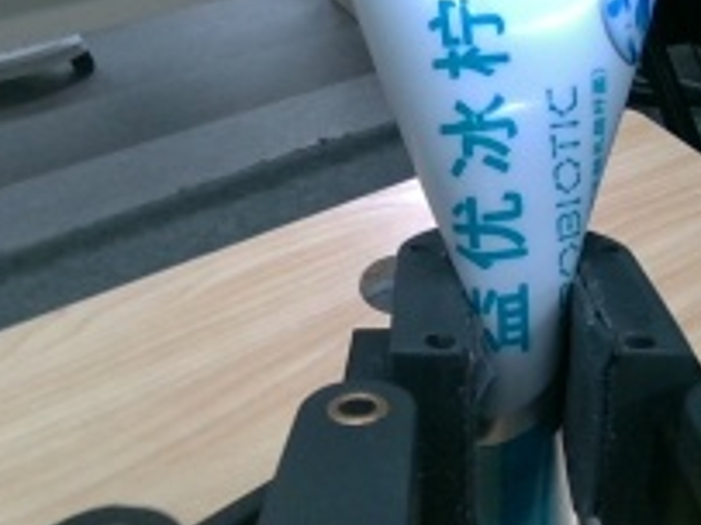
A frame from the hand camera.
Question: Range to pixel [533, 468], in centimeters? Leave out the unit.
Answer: 9.2

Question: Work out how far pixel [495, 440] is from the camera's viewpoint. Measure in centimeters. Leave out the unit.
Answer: 9.1

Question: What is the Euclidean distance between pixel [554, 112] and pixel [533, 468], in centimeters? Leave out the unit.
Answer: 4.4

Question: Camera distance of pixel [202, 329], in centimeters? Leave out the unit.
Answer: 43.8

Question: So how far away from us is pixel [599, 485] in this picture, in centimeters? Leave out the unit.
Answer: 7.9

